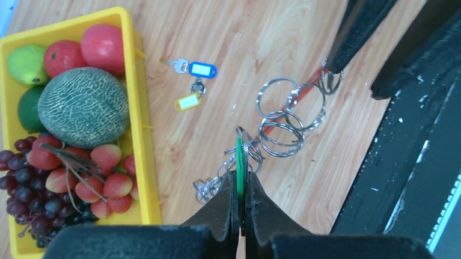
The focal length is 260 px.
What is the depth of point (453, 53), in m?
0.087
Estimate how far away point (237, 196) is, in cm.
10.5
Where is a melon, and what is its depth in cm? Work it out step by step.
Location: (83, 102)
Edge pixels: (80, 68), (85, 148)
Size in pixels = sqrt((85 - 80)^2 + (148 - 68)^2) = 80 px
Actual size ≈ 11.2 cm
Distance = focal length * actual size / size in pixels = 260 * 11.2 / 80 = 36.4 cm
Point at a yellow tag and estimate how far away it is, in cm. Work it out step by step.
Location: (189, 101)
Edge pixels: (174, 107), (200, 96)
Size in pixels = sqrt((200 - 174)^2 + (107 - 96)^2) = 28 px
Actual size ≈ 4.9 cm
Distance = focal length * actual size / size in pixels = 260 * 4.9 / 28 = 45.5 cm
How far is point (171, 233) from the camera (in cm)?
3.3
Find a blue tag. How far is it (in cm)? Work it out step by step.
Location: (203, 70)
Edge pixels: (189, 68), (216, 72)
Size in pixels = sqrt((216 - 189)^2 + (72 - 68)^2) = 27 px
Actual size ≈ 4.6 cm
Distance = focal length * actual size / size in pixels = 260 * 4.6 / 27 = 44.3 cm
